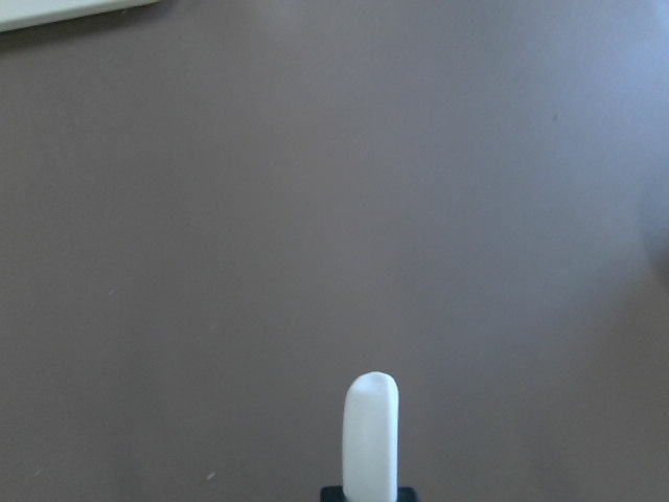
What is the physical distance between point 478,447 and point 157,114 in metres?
0.276

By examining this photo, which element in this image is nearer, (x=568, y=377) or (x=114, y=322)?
(x=114, y=322)

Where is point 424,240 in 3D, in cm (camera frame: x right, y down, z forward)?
(5.7, -0.9, 30.8)

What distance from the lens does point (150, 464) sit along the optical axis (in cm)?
24.8

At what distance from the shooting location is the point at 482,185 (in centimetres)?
32.8

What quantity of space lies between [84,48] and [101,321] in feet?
0.573

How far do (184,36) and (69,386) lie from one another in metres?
0.226

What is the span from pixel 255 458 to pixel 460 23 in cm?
33.0

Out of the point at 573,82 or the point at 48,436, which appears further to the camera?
the point at 573,82

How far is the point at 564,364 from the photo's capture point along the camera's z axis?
0.985 feet

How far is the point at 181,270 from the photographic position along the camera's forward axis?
0.278 metres

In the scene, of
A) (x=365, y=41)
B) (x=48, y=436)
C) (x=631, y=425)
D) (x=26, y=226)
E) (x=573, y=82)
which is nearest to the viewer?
(x=48, y=436)

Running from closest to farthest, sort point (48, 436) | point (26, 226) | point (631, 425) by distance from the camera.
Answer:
point (48, 436)
point (26, 226)
point (631, 425)

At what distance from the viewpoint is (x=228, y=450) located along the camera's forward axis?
25.6 cm

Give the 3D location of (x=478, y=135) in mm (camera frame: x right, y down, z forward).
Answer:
(100, -82, 338)

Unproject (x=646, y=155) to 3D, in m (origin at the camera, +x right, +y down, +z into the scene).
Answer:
(0.231, -0.073, 0.359)

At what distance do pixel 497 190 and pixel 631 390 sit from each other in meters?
0.151

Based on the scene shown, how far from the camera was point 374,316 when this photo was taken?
290 millimetres

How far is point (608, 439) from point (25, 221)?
363mm

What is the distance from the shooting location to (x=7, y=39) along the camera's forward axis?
0.300m

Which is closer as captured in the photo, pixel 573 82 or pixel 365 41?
pixel 365 41

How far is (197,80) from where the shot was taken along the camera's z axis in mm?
312

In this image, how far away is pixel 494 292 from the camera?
30.6 centimetres
